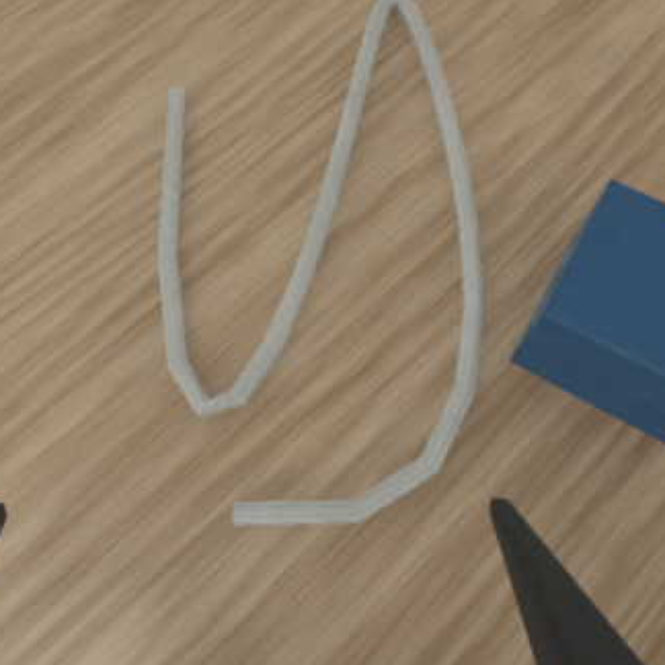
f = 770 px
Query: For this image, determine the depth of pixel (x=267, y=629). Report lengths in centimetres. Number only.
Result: 20.9
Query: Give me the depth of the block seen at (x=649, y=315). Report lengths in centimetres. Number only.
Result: 20.7
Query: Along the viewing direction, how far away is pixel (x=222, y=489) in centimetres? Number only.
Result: 22.2
